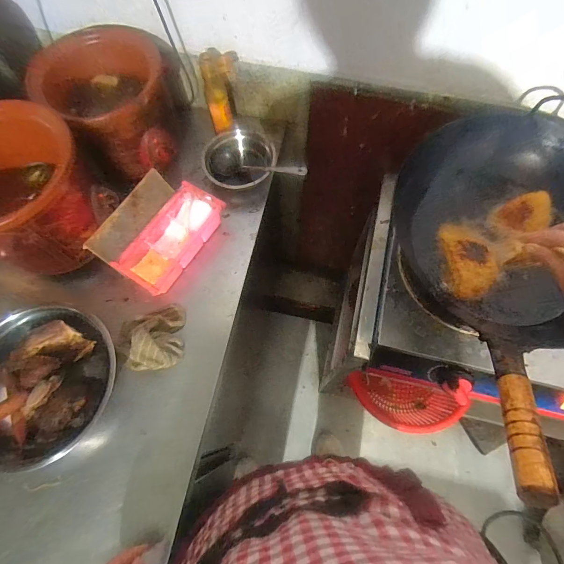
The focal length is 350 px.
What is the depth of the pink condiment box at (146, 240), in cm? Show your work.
Endpoints: (192, 184), (120, 274)
True size ≈ 21.6 cm
Apparent size = √((192 - 120)² + (274 - 184)²) = 115 px
Distance = focal length × true size / apparent size = 350 × 21.6 / 115 = 65.7 cm
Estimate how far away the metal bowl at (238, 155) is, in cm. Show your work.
Endpoints: (201, 159), (276, 159)
True size ≈ 15.8 cm
Apparent size = 276 - 201 = 75 px
Distance = focal length × true size / apparent size = 350 × 15.8 / 75 = 73.7 cm
